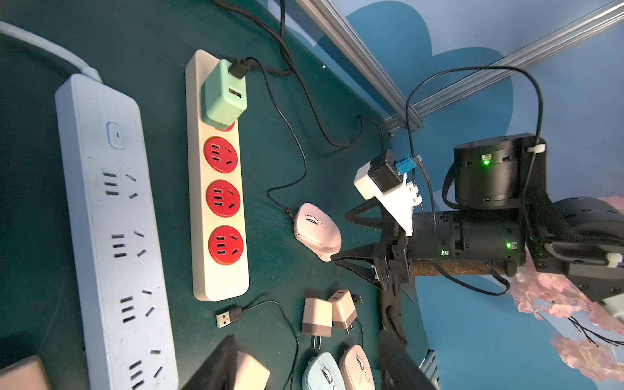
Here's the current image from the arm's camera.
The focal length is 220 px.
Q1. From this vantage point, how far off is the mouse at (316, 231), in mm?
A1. 325

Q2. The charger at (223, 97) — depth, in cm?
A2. 19.1

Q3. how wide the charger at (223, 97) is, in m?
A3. 0.042

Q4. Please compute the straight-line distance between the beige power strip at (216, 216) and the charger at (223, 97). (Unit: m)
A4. 0.100

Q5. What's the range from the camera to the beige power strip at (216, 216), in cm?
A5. 20.9

